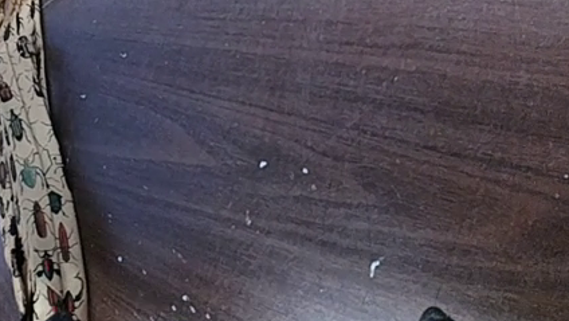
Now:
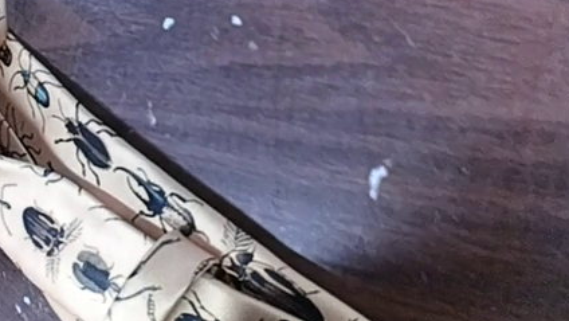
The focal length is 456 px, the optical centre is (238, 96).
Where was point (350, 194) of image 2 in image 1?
[359, 273]
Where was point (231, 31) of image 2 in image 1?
[301, 176]
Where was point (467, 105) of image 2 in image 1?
[424, 232]
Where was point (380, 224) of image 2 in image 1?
[374, 291]
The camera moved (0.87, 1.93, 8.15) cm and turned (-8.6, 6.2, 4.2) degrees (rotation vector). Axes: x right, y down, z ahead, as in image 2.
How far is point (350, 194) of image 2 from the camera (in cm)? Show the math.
In image 1: (359, 273)
Lens distortion: too large to triangulate
Estimated depth ≈ 9.1 cm
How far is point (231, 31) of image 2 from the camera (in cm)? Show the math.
In image 1: (301, 176)
Lens distortion: small
With the camera's turn undone = (301, 176) rotated by (8.6, -6.2, -4.2) degrees = (254, 103)
Shift in y = 103 - 31 = 72 px
Pixels from centre = 103 - 96 = 7 px
Depth = (focal length * move down - pixels from centre * move ahead) / shift = (456 * 1.93 - 7 * 8.15) / 72 = (880.08 - 57.05) / 72 = 823.03 / 72 = 11.4 cm
